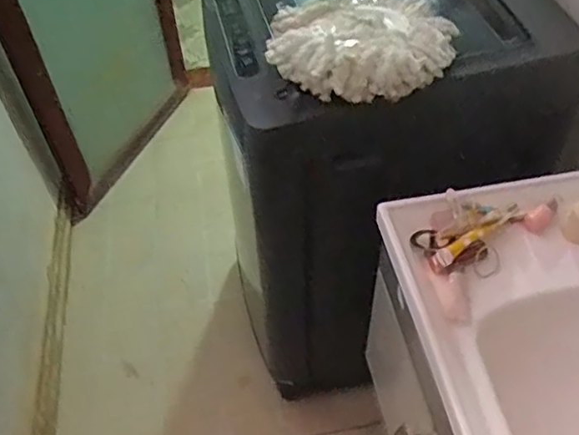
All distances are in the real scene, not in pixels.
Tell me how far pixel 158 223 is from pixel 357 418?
0.817 metres

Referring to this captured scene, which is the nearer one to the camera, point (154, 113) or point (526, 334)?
point (526, 334)

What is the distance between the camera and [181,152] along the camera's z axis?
1.899m

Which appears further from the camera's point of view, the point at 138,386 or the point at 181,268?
the point at 181,268

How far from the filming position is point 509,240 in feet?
2.435

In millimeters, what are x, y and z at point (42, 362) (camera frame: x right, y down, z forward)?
(-591, 347, 1417)

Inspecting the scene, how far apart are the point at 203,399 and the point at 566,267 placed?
3.316ft

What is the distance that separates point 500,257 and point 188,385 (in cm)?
101.6

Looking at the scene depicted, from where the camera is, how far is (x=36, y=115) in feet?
4.812

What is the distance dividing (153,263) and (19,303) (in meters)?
0.449

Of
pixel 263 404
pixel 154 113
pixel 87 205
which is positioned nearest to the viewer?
pixel 263 404

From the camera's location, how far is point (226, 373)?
1.507 metres

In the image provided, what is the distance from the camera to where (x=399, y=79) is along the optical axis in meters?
0.807

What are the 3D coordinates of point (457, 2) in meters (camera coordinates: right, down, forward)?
(0.397, -0.507, 1.369)

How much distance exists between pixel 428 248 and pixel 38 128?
3.712 feet

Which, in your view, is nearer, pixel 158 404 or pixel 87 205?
pixel 158 404

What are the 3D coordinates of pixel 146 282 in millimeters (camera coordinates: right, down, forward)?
(-410, 187, 1691)

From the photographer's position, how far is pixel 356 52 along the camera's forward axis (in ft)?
2.770

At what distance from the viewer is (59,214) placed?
5.367ft

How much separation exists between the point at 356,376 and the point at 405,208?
74.5 centimetres

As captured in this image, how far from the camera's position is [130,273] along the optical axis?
1.709 meters

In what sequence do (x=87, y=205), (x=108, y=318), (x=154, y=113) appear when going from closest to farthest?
(x=108, y=318) → (x=87, y=205) → (x=154, y=113)

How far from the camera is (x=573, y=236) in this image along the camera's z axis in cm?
74.4
